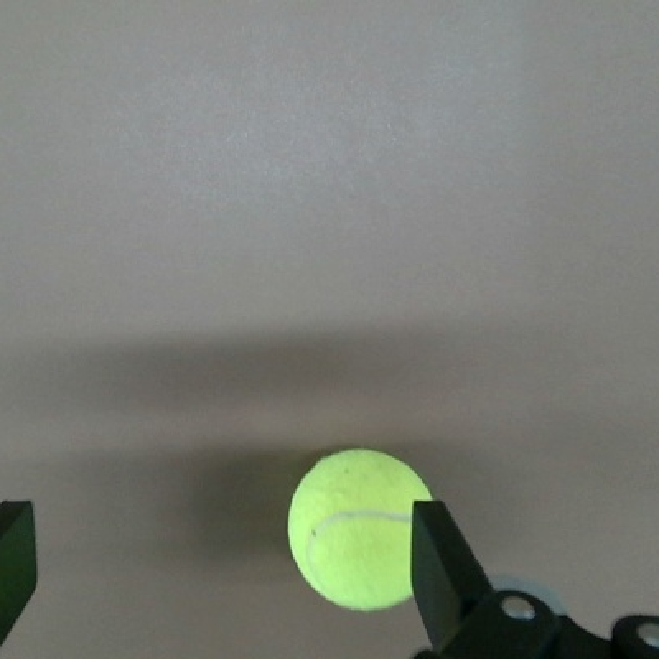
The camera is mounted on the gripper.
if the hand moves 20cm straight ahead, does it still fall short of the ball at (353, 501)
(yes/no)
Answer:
No
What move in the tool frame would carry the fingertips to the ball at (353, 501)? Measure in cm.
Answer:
right by 4.6, down by 4.1 and forward by 9.3
